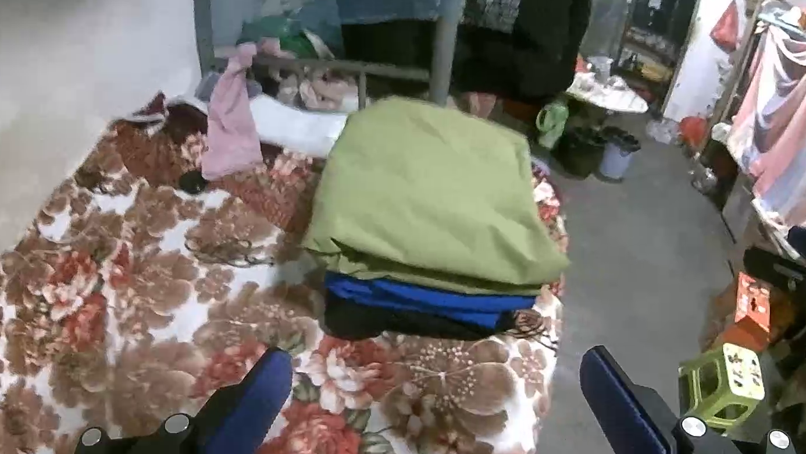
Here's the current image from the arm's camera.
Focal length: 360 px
how wide the olive-green cloth garment at (424, 194) is, in m?
0.286 m
How far is the olive-green cloth garment at (424, 194) from me, looking through this camera, in m?
0.434 m
Between the black garment at (349, 321) and the pale pink cloth at (233, 147), what's closest to the camera?
the black garment
Say the depth of the bright blue garment at (392, 294). Measure in m.
0.443 m
Using depth, how far is the small green plastic stool at (721, 389) from the olive-green cloth garment at (424, 194), in m?
1.165 m
